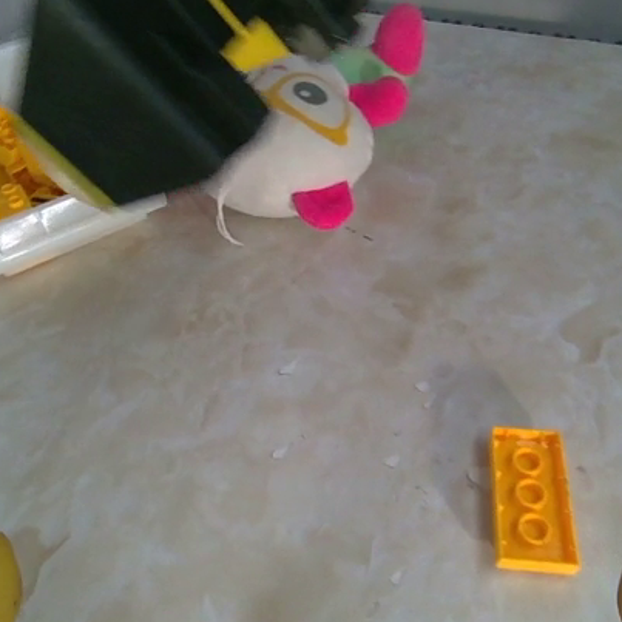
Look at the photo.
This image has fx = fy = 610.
<question>Sweeping your gaze from the left side of the picture, which of the soft toy or the orange brick @ (534,499) would you notice earlier?</question>
<answer>The soft toy.</answer>
<question>If image x increased to the left instead, would the x of the soft toy minus the x of the orange brick @ (534,499) be negative or positive?</question>
<answer>Positive.</answer>
